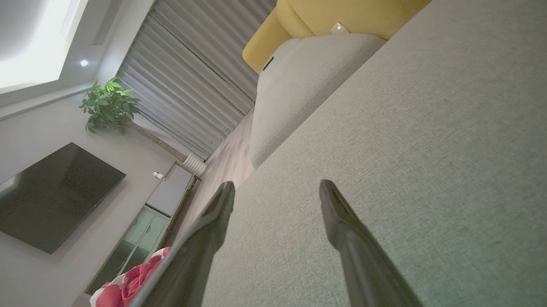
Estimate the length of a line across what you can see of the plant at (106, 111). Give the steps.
Actual size ≈ 78.1 cm
Edge pixels: (92, 132), (122, 88)
Size in pixels = √((122 − 92)² + (132 − 88)²) = 53 px
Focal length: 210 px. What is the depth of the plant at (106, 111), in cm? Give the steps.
Distance from the camera = focal length × actual size ÷ size in pixels = 210 × 78.1 ÷ 53 = 309.5 cm
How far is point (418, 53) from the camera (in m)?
0.269
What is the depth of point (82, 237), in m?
2.073
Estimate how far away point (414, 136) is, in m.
0.196
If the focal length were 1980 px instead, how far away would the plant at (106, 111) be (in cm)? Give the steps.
Distance from the camera = focal length × actual size ÷ size in pixels = 1980 × 78.1 ÷ 53 = 2917.7 cm
